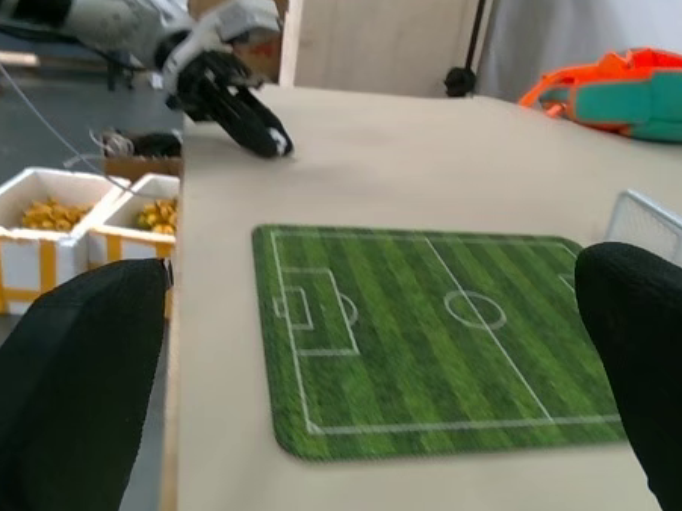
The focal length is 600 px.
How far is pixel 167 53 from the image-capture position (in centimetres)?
52.9

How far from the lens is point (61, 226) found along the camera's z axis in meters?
1.514

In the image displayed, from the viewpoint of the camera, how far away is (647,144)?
78.4 centimetres

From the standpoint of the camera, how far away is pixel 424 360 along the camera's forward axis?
0.288 m

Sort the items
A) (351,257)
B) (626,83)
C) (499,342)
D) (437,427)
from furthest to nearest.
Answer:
(626,83)
(351,257)
(499,342)
(437,427)

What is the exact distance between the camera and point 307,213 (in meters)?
0.427

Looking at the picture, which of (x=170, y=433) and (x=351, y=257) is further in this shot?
(x=351, y=257)

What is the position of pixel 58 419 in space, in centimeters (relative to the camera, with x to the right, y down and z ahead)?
(-3.1, 1.8, 6.7)

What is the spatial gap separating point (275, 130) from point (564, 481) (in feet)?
1.240

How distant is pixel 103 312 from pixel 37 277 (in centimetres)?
149.0

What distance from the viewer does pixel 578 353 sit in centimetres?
31.0

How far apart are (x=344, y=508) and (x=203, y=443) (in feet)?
0.191

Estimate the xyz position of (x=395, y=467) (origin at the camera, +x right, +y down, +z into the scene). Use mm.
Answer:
(21, 80, 227)

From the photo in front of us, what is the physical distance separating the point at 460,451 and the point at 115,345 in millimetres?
184

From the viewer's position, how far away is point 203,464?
218 millimetres

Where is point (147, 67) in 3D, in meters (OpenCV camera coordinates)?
(-0.176, -0.173, 0.542)

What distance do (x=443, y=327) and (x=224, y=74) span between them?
31.4 centimetres

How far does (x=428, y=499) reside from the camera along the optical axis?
0.704 ft

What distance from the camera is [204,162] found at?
0.488 m

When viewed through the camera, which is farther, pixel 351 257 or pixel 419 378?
pixel 351 257

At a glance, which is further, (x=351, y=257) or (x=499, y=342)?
(x=351, y=257)

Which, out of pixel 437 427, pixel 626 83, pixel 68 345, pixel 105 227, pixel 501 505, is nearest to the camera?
pixel 68 345

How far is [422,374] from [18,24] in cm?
41.3
